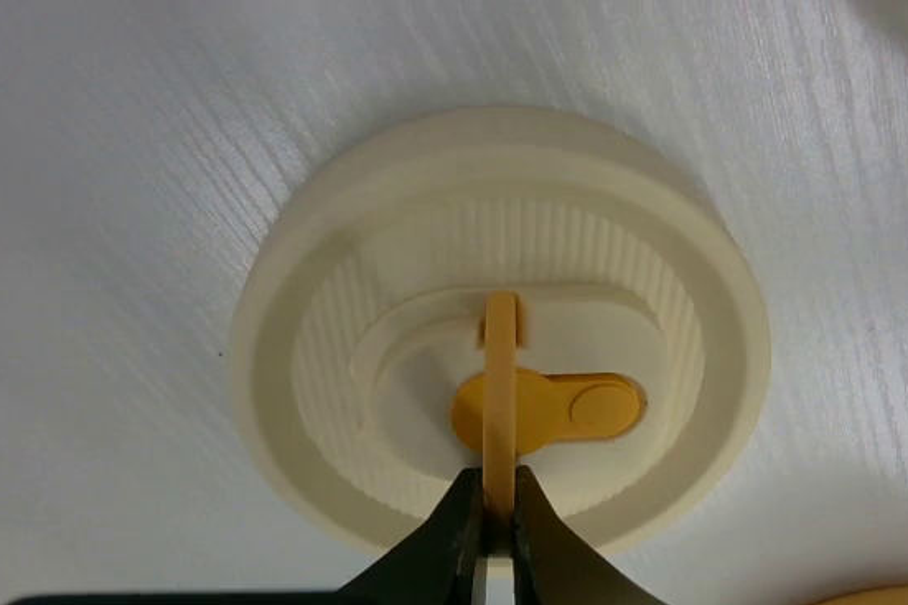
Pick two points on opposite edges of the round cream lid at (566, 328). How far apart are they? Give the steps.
Actual size: about 11.1 cm
Opposite edges: (231, 326), (768, 330)
Size in the image = sqrt((768 - 231)^2 + (330 - 326)^2) = 537 px
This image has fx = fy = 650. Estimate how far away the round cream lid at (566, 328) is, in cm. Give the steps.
Distance from the camera = focal length * actual size / size in the image = 650 * 11.1 / 537 = 13.4 cm
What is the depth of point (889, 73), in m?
0.114
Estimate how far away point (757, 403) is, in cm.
14.7
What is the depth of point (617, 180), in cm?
11.4
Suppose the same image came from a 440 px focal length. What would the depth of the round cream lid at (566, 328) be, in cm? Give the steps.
Distance from the camera = focal length * actual size / size in the image = 440 * 11.1 / 537 = 9.1 cm
